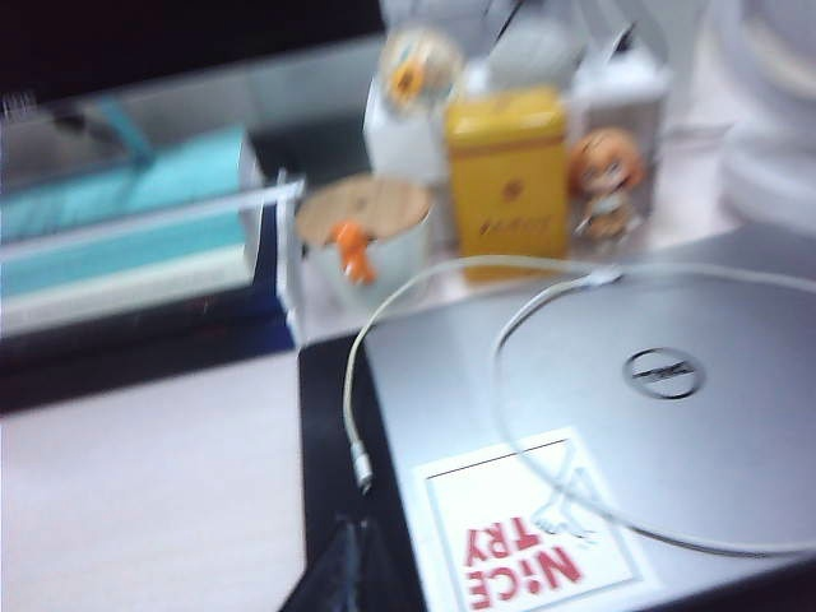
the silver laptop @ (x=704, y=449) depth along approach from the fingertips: 153 mm.
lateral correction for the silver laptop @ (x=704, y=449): Right.
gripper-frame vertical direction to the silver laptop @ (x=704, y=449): Down.
